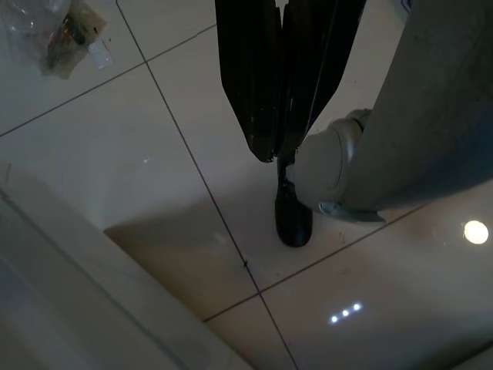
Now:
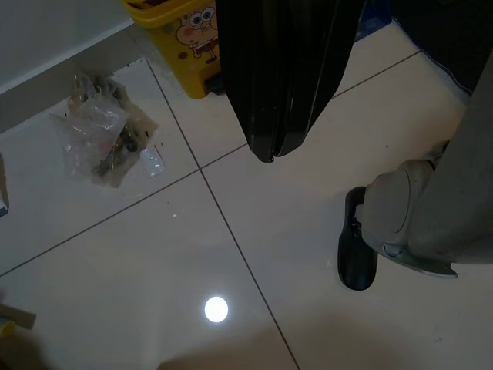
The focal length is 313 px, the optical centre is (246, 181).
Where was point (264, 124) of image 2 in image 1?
on the gripper
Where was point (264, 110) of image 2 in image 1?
on the gripper
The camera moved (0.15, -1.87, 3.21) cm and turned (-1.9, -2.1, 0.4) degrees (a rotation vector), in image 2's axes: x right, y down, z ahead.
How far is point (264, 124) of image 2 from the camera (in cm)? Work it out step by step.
Match in image 1: it moves with the camera, so can't triangulate
Depth by eye: about 8.1 cm
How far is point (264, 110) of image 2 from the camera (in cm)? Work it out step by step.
Match in image 1: it moves with the camera, so can't triangulate
Depth by eye: about 7.6 cm
